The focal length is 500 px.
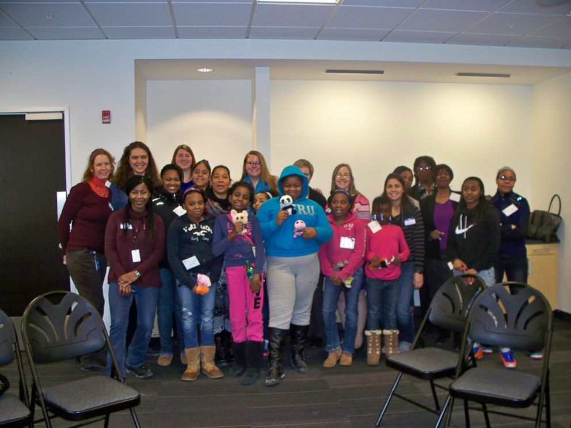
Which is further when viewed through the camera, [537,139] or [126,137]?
[537,139]

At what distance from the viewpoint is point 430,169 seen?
198 inches

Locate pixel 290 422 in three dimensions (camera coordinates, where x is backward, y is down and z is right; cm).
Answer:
(-303, 126, 3)

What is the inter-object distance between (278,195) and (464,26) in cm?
253

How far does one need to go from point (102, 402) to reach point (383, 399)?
191cm

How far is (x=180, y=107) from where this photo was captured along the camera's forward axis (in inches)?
241

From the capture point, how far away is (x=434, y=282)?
4.57 meters

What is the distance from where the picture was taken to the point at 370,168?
6.36 m

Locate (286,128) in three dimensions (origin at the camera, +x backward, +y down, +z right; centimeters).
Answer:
(-621, -106, 1)

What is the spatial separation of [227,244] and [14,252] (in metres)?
2.80

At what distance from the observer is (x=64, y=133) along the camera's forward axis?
16.8 feet

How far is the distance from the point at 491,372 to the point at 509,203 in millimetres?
2361

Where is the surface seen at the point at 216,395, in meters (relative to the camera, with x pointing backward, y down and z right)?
(-3.46, 1.25, -0.47)

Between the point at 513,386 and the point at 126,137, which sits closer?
the point at 513,386

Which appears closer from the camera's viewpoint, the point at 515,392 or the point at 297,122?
the point at 515,392

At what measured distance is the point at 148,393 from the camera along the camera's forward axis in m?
3.52

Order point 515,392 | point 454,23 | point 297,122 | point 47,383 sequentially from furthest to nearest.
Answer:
point 297,122
point 454,23
point 47,383
point 515,392

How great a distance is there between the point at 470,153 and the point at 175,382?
4716 millimetres

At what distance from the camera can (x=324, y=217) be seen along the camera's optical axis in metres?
3.83

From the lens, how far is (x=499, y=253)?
14.9 ft

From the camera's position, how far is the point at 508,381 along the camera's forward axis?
8.10ft

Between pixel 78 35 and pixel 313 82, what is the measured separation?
8.93 ft

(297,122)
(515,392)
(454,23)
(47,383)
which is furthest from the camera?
(297,122)
